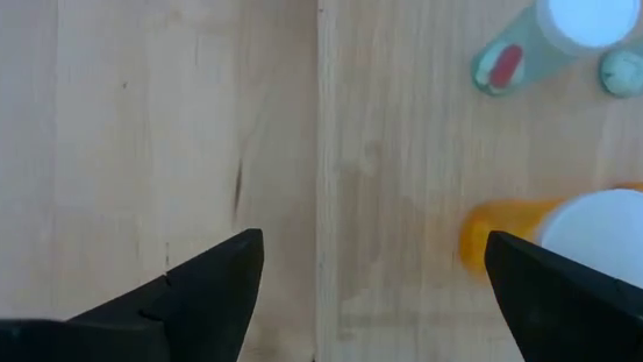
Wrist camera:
- the amber bottle at [616, 234] z-depth: 9.1 centimetres.
- the amber bottle at [616, 234] / point [301, 64] distance: 16.5 centimetres.
- point [301, 64] range from camera: 20.8 centimetres.
- point [150, 26] camera distance: 20.9 centimetres.
- point [311, 350] z-depth: 20.4 centimetres.
- point [145, 258] → point [428, 21] length: 18.5 centimetres.
- Euclidean point [150, 26]–point [311, 350]: 19.7 centimetres.
